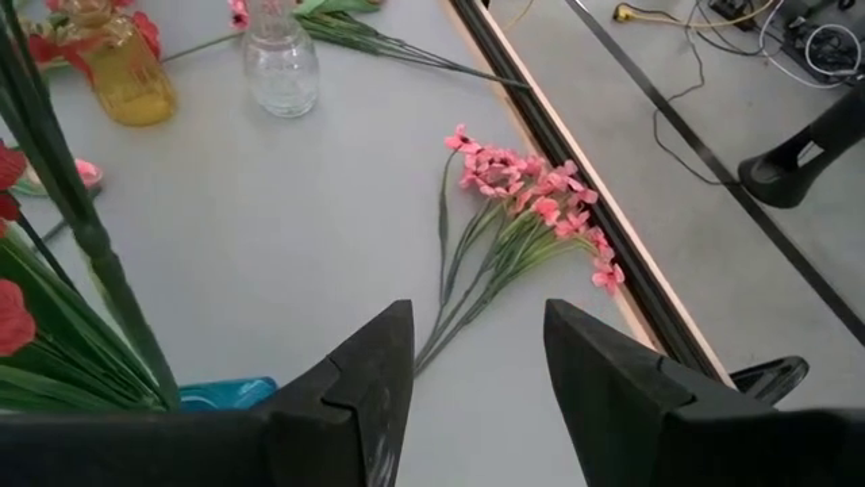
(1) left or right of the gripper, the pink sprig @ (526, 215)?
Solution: right
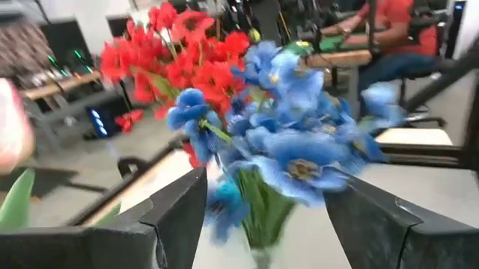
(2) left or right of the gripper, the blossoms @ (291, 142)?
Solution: right
